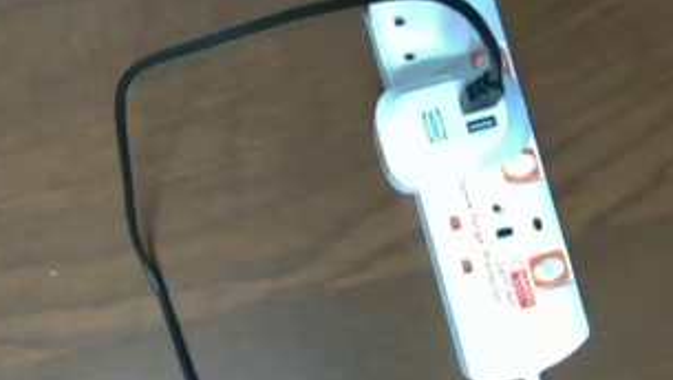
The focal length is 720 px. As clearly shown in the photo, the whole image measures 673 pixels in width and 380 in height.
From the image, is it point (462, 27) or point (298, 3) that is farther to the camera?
point (298, 3)

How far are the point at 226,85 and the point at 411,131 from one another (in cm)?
11.6

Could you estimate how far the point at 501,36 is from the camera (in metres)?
0.383

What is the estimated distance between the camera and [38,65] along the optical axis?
1.301 ft

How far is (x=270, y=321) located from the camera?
1.242 feet

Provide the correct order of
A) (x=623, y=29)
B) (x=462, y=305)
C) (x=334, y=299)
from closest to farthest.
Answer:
(x=462, y=305), (x=334, y=299), (x=623, y=29)

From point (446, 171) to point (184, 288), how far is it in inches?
5.99

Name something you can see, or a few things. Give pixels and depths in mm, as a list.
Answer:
- charger [422, 135]: 339 mm

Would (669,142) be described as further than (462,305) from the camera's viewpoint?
Yes

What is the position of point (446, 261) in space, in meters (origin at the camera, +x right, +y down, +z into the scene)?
(0.054, 0.036, 0.360)

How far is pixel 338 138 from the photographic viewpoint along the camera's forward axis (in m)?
0.394

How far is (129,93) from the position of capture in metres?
0.395

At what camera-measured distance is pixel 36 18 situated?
40.0 centimetres

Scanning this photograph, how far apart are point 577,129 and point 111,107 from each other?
9.98 inches

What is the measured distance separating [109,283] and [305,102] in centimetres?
14.6

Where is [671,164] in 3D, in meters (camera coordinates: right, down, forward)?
(0.177, -0.013, 0.396)

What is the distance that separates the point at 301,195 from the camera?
0.389 m

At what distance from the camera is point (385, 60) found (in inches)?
14.70
